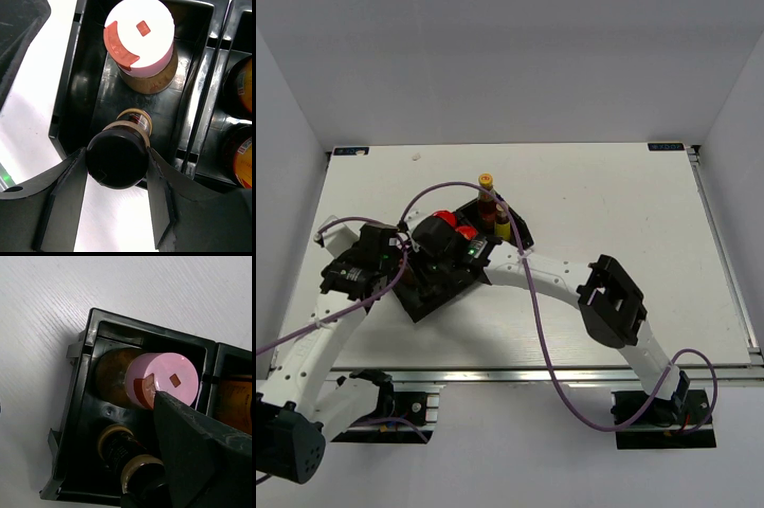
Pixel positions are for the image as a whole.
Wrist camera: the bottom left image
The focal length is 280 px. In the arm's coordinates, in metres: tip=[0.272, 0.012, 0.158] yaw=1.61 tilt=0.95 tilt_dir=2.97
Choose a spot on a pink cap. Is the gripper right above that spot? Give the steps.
Pink cap: at (161, 380)
Going straight down, the gripper lands at: (42, 385)
Error right in the picture ≈ 0.075 m
Error up in the picture ≈ 0.007 m
Picture right, in the arm's axes = (cos(yaw), sin(yaw)) = (cos(1.61), sin(1.61)) = (-0.039, 0.999)
Picture up, in the arm's axes = (-sin(yaw), cos(yaw)) = (-0.999, -0.039)
Move = error right × picture right + error up × picture up = 0.075 × (-0.039, 0.999) + 0.007 × (-0.999, -0.039) = (-0.010, 0.075) m
Goal = tip + move = (0.272, 0.012) + (-0.010, 0.075) = (0.262, 0.087) m
Distance to move = √((-0.010)² + 0.075²) = 0.076 m
Lined up (within 0.02 m)? 0.076 ≥ 0.02, so no
